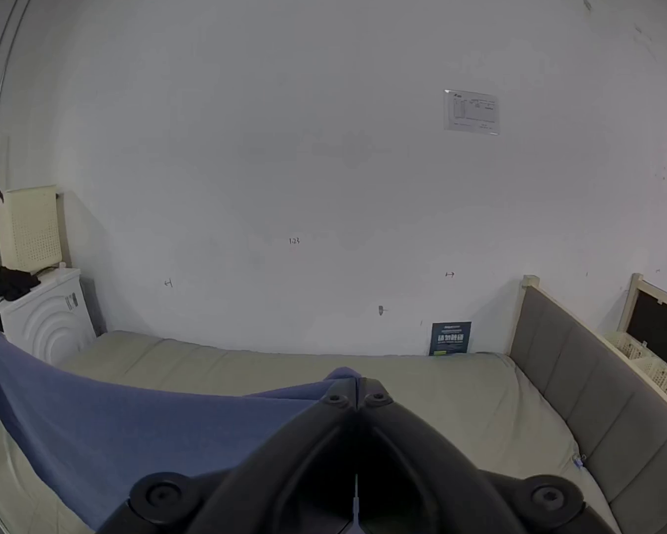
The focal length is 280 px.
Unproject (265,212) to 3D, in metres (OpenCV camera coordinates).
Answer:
(-0.264, -0.209, 1.056)

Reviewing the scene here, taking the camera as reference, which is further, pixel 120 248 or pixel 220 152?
pixel 120 248

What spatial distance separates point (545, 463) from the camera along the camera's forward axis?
1.534ft

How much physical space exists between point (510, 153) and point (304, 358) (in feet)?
3.83

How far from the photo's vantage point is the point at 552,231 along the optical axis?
932mm

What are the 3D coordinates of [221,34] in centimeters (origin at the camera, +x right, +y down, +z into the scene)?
(-49.8, -96.6, 85.7)

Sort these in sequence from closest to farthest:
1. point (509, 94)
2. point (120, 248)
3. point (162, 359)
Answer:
point (509, 94) < point (162, 359) < point (120, 248)

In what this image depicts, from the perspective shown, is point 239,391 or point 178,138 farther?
point 178,138

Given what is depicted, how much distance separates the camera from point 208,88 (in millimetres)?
933

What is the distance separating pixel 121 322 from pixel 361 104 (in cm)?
166.6

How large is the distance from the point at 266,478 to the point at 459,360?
116.7 centimetres

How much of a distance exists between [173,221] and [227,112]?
0.52 m

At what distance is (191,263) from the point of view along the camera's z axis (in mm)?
1154

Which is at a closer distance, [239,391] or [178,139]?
[239,391]

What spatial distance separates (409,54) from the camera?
0.82m

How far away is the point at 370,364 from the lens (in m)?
1.07

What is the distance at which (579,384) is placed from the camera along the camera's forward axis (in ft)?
1.77

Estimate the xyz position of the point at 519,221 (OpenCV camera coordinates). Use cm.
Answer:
(73.9, -18.3, 94.6)

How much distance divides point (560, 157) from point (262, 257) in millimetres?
1308

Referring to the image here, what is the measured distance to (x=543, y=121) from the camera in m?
0.81

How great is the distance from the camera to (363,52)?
836 mm

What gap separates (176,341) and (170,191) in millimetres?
691

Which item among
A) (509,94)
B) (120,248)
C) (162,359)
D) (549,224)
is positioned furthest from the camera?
(120,248)
